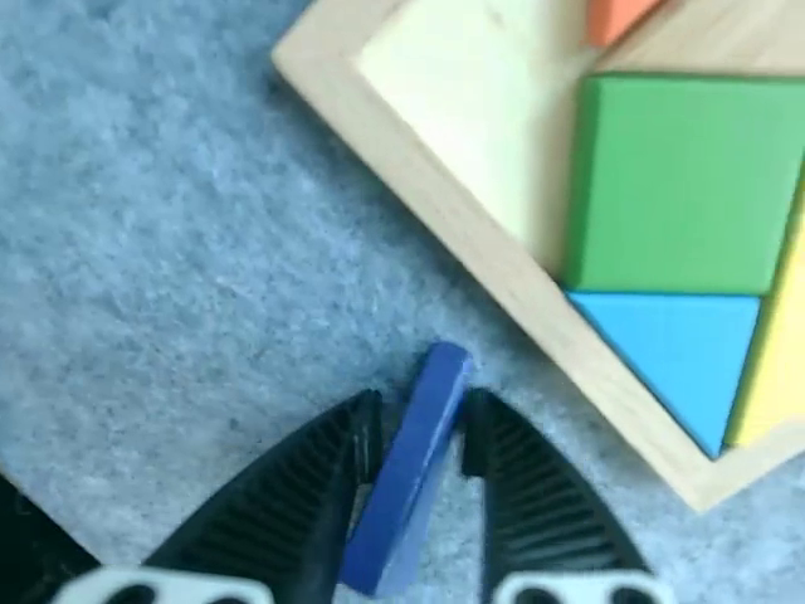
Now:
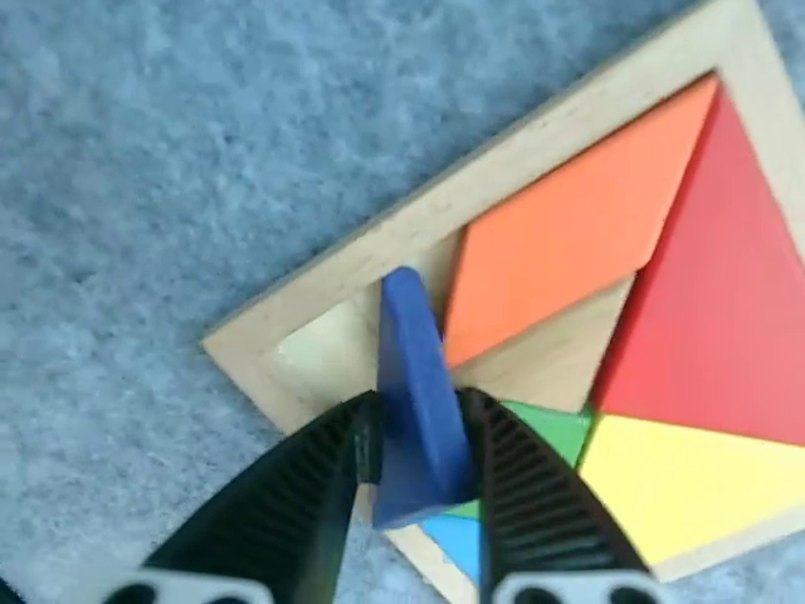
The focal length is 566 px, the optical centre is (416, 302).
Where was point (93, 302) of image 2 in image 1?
[126, 47]
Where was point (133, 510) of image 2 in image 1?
[204, 372]
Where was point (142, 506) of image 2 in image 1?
[215, 364]
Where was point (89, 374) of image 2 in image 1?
[131, 164]
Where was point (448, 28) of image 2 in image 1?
out of view
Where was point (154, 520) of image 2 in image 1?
[231, 385]
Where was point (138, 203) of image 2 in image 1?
out of view
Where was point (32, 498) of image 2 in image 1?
[74, 376]
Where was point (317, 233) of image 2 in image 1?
out of view
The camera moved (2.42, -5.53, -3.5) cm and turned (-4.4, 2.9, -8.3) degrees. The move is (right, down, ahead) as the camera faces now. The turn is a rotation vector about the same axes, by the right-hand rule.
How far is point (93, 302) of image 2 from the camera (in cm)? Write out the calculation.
Same point in image 1: (126, 47)
Lens distortion: small
Without the rotation = (126, 47) rotated by (4.4, -2.9, 8.3) degrees = (122, -60)
Parallax in y = -60 - 302 = -362 px
Pixels from centre = -60 - 302 = -362 px
Depth = (focal length · move down - pixels from centre · move ahead) / parallax = (566 · (-5.53) - (-362) · (-3.5)) / (-362) = (-3129.98 - 1267) / (-362) = -4396.98 / (-362) = 12.1 cm
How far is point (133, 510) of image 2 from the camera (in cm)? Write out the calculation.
Same point in image 1: (204, 372)
Lens distortion: small
Without the rotation = (204, 372) rotated by (4.4, -2.9, 8.3) degrees = (167, 295)
Parallax in y = 295 - 510 = -215 px
Pixels from centre = 295 - 302 = -7 px
Depth = (focal length · move down - pixels from centre · move ahead) / parallax = (566 · (-5.53) - (-7) · (-3.5)) / (-215) = (-3129.98 - 24.5) / (-215) = -3154.48 / (-215) = 14.7 cm
